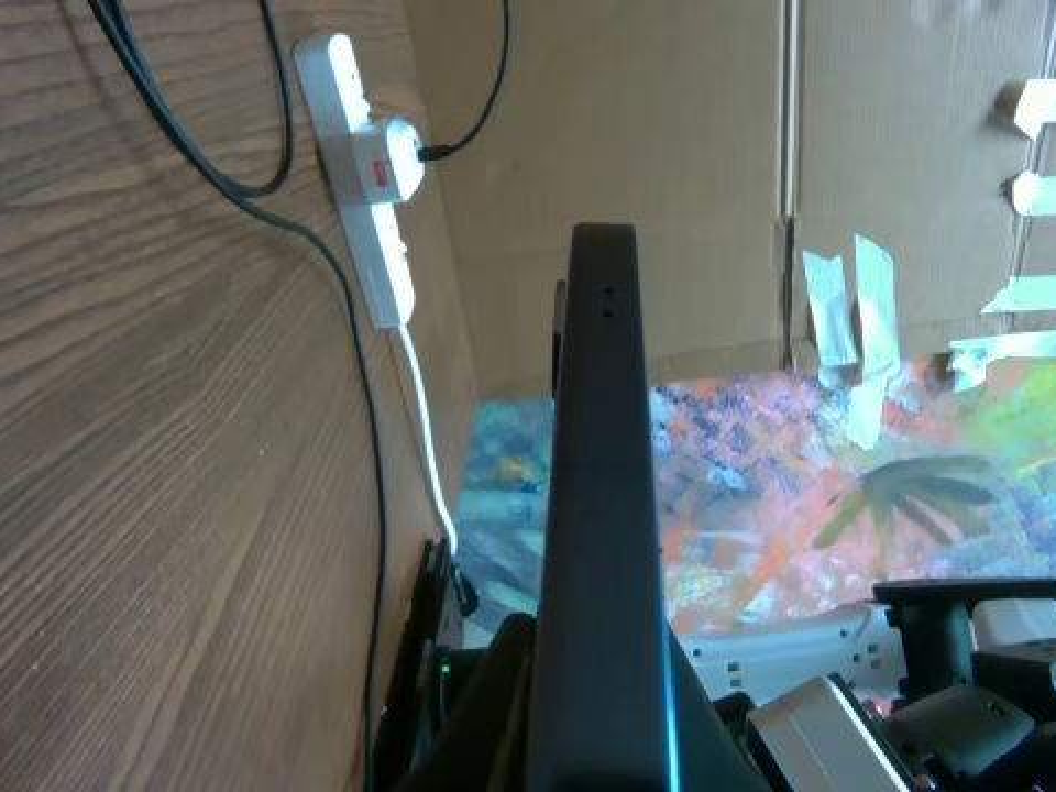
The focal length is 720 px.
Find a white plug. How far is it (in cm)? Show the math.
Pixel: (368, 146)
Opposite edges: (333, 188), (420, 162)
Span in the image = √((420 - 333)² + (188 - 162)²) = 91 px
Physical span ≈ 6.2 cm
Distance = focal length × physical span / span in the image = 720 × 6.2 / 91 = 49.1 cm
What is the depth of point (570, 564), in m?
0.08
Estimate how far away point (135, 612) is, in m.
0.25
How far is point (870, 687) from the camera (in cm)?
50.2
